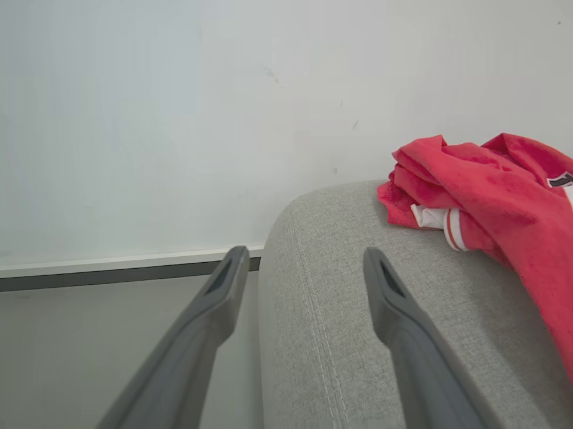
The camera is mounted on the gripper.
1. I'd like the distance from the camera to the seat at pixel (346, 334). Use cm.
18.6 centimetres.
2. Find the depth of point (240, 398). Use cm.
46.1 centimetres.
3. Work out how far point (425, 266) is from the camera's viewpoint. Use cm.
21.1 centimetres.
